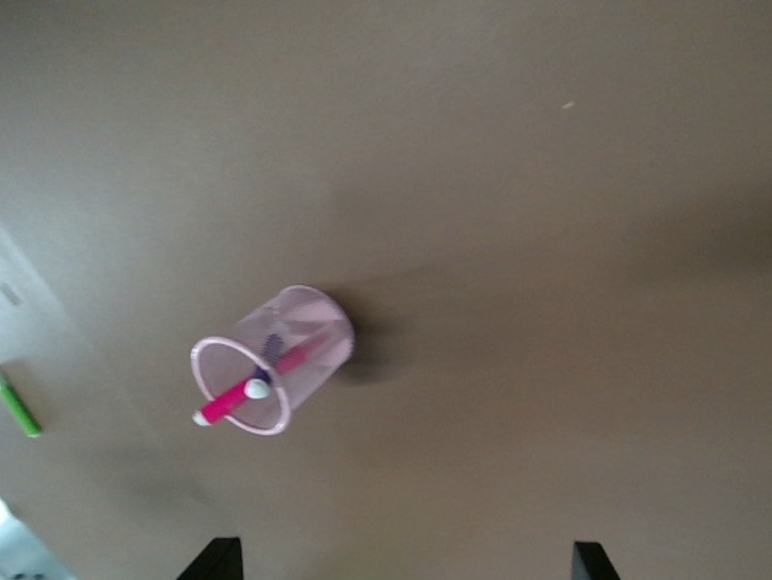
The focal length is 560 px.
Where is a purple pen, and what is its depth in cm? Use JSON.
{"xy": [273, 349], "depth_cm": 42.0}
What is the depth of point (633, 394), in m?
0.40
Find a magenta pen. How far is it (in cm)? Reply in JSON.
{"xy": [233, 401], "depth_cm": 42.9}
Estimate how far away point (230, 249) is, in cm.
48.9
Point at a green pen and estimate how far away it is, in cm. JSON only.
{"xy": [12, 401], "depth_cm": 85.8}
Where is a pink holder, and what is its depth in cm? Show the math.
Location: (307, 336)
Endpoints: (240, 319), (295, 408)
Size in the image = sqrt((295 - 240)^2 + (408 - 319)^2) = 105 px
Actual size ≈ 8.0 cm
Depth = focal length * actual size / size in the image = 560 * 8.0 / 105 = 42.7 cm
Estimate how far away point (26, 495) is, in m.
1.11
